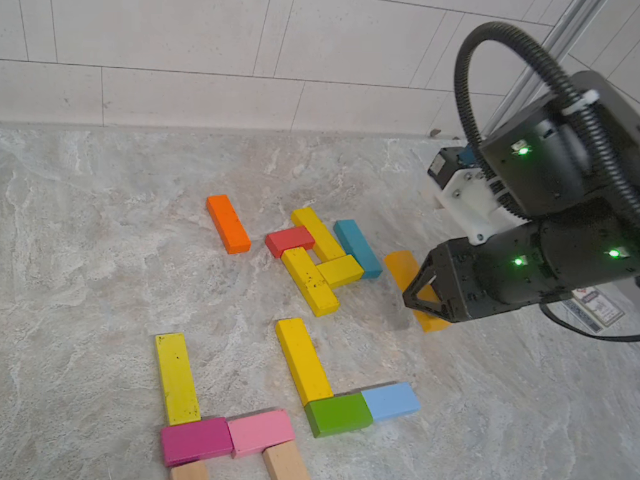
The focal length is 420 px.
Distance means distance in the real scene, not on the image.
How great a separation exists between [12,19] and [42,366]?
403 mm

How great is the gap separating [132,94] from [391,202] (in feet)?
1.379

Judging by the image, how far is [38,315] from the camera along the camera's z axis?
349 millimetres

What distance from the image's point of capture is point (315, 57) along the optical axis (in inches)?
26.97

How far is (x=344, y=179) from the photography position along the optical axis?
0.698m

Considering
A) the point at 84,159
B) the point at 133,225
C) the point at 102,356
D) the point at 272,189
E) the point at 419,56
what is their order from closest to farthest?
the point at 102,356 < the point at 133,225 < the point at 84,159 < the point at 272,189 < the point at 419,56

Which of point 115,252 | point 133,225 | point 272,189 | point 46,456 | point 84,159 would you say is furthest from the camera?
point 272,189

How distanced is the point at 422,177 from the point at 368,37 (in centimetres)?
23.1

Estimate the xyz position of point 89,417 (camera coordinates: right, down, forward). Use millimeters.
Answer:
(-195, 141, 311)

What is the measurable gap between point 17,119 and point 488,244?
60.3cm

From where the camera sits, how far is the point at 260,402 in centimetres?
38.6

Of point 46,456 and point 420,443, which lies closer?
point 46,456

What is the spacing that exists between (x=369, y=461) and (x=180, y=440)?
175mm

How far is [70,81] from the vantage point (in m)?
0.535

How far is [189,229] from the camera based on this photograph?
496mm

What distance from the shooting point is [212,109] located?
26.00 inches

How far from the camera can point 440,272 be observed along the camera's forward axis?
43.7 cm

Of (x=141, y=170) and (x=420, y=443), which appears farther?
(x=141, y=170)

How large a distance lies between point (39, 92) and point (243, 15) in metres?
0.297

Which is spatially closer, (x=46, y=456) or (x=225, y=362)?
(x=46, y=456)

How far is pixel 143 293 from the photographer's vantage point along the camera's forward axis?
1.343 ft

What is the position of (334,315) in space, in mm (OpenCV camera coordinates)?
(13, 83, 490)

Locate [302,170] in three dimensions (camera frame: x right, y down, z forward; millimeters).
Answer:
(-34, -99, 677)
